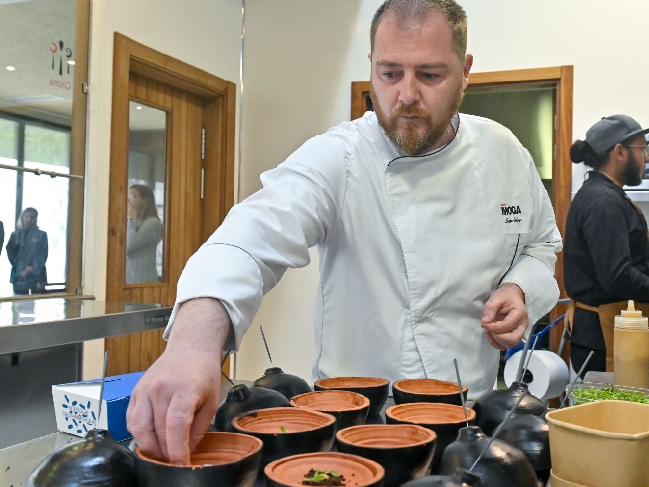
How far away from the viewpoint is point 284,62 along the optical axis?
4301mm

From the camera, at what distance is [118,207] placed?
3313mm

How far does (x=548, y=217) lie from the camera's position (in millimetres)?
1746

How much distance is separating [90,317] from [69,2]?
1601 mm

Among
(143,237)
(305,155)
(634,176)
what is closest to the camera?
(305,155)

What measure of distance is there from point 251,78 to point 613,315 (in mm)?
2798

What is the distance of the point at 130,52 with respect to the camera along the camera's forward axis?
11.1ft

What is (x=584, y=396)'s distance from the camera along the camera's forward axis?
1.09m

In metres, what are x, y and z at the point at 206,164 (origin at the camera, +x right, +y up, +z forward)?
(-0.74, 0.50, 4.26)

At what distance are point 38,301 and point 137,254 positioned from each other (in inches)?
32.9

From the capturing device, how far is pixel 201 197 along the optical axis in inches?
167

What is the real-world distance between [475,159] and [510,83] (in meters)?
2.35

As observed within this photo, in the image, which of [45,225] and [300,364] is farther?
[300,364]

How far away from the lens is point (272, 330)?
4.31 meters

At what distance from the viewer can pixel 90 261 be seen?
3159 millimetres

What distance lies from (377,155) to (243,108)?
301 centimetres

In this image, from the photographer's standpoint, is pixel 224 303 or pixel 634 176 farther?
pixel 634 176

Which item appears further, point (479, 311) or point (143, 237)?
point (143, 237)

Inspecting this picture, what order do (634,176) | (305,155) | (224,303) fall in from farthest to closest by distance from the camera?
(634,176)
(305,155)
(224,303)

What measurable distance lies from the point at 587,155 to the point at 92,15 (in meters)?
2.33

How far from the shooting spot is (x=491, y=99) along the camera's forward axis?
5.59 metres

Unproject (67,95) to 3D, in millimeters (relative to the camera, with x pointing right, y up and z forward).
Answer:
(-1157, 664, 3068)

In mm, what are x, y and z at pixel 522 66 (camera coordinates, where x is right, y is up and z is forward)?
(1111, 993, 3686)
